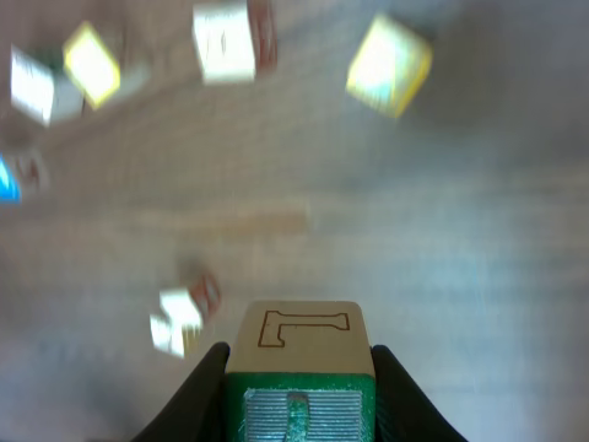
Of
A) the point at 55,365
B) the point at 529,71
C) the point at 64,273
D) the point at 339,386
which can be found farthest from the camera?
the point at 55,365

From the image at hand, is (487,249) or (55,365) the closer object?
(487,249)

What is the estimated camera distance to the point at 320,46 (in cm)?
21.1

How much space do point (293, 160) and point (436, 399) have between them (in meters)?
0.225

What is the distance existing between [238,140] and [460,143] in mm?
135

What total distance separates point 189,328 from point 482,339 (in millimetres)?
235

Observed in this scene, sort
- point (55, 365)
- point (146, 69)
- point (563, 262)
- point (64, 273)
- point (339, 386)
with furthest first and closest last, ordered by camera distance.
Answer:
1. point (55, 365)
2. point (64, 273)
3. point (146, 69)
4. point (563, 262)
5. point (339, 386)

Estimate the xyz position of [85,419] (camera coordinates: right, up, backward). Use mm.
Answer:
(-293, -279, -570)

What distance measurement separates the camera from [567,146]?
0.192 m

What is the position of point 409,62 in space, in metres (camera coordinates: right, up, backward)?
(0.051, 0.071, -0.174)

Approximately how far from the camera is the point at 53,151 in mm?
323

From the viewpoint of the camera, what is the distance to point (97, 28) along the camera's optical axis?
0.833 feet

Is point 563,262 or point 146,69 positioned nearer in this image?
point 563,262

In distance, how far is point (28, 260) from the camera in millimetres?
415

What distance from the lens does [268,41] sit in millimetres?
208

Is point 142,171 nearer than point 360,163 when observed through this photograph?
No

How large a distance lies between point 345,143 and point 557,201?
120 mm

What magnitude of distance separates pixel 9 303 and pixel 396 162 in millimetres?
480

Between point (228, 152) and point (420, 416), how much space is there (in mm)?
226

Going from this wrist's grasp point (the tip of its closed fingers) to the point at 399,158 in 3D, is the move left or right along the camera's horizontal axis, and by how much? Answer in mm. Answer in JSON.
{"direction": "right", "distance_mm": 56}

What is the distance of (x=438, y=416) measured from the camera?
0.202ft

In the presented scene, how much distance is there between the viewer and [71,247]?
37.8 cm

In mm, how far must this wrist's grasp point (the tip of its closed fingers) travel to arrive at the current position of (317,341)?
12

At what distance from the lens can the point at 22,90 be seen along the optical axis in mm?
260

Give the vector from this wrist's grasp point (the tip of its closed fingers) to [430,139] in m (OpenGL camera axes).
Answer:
(0.070, 0.079, -0.120)

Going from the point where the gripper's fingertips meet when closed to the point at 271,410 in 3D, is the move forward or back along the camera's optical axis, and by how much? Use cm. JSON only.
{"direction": "back", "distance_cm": 1.8}

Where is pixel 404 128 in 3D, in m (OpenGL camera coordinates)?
(0.061, 0.051, -0.217)
